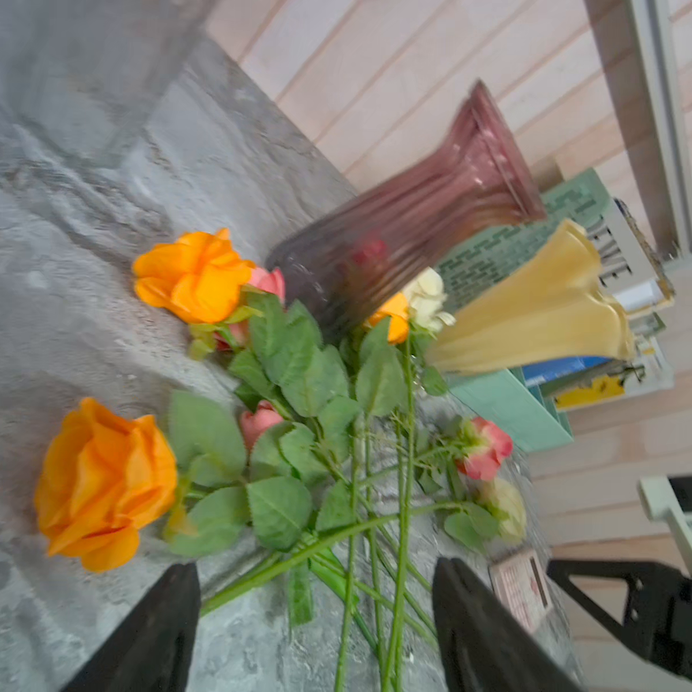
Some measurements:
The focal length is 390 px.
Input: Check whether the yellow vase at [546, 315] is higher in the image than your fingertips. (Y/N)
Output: Y.
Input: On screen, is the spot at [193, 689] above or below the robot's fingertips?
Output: Below.
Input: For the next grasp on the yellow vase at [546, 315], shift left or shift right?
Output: Right.
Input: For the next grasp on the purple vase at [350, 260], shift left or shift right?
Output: Right.
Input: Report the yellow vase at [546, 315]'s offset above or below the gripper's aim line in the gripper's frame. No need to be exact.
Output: Down 5 cm.
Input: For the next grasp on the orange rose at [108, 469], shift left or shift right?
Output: Left.
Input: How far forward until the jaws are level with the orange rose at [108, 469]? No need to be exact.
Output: ~6 cm.
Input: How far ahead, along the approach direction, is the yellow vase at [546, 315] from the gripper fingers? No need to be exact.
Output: ~29 cm.
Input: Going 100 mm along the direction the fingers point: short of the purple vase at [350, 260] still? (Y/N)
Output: Y.
